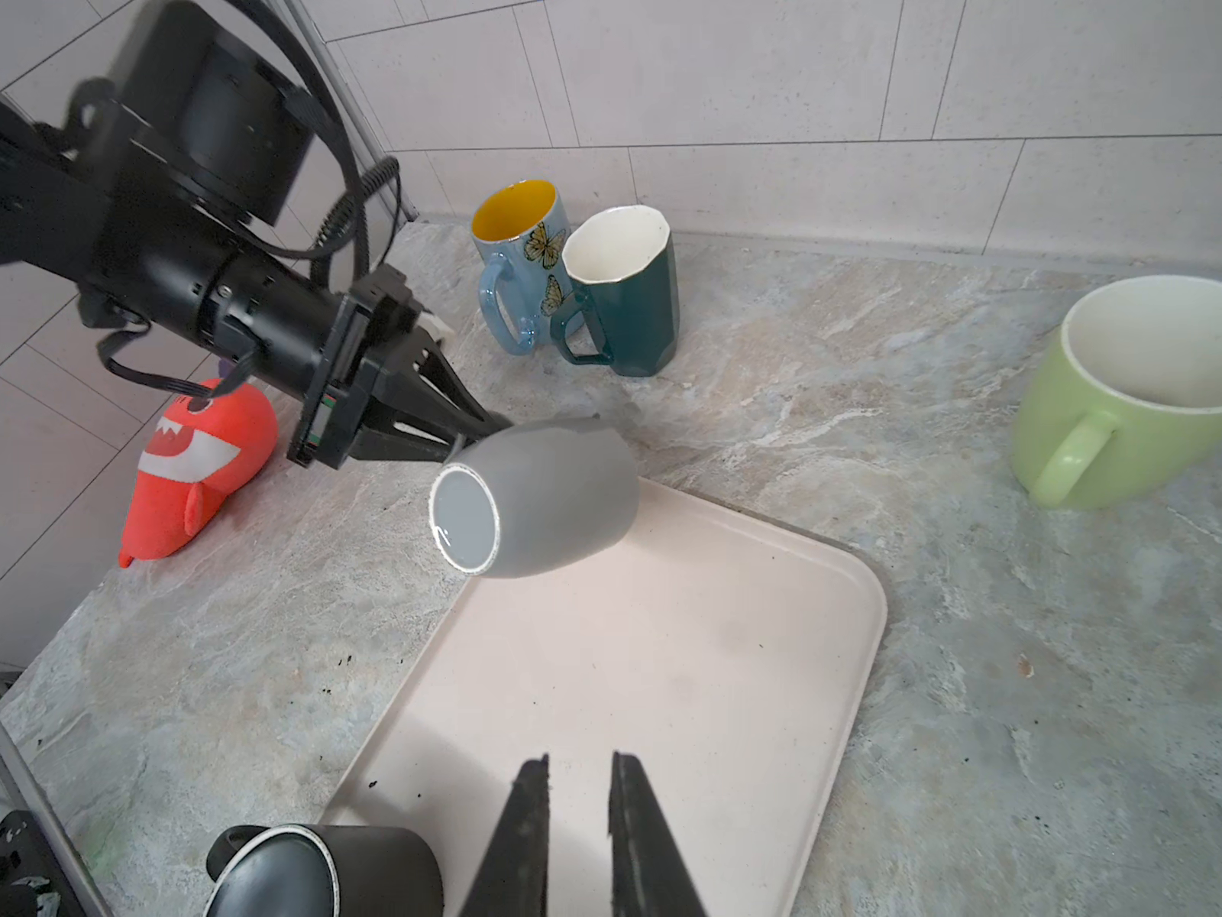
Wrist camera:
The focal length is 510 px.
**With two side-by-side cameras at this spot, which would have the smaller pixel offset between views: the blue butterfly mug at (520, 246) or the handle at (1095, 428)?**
the blue butterfly mug

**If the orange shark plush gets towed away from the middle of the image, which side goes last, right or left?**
right

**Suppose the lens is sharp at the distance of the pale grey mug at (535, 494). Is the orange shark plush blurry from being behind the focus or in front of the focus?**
behind the focus

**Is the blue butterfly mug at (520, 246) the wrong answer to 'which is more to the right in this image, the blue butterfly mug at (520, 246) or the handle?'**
yes

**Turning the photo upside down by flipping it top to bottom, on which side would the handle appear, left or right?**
right

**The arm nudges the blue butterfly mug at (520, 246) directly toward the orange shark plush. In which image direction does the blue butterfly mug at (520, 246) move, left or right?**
left

